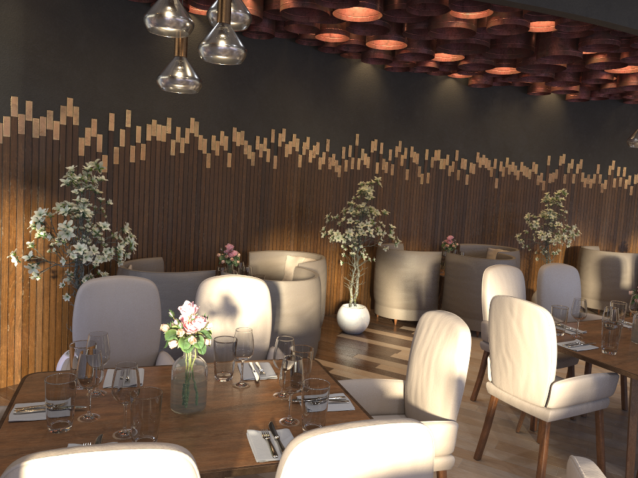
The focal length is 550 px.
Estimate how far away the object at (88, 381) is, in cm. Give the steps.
Edges: (89, 347), (89, 422)
Actual size ≈ 26.5 cm
Size in pixels = 422 - 347 = 75 px
Distance = focal length · actual size / size in pixels = 550 · 26.5 / 75 = 194.3 cm
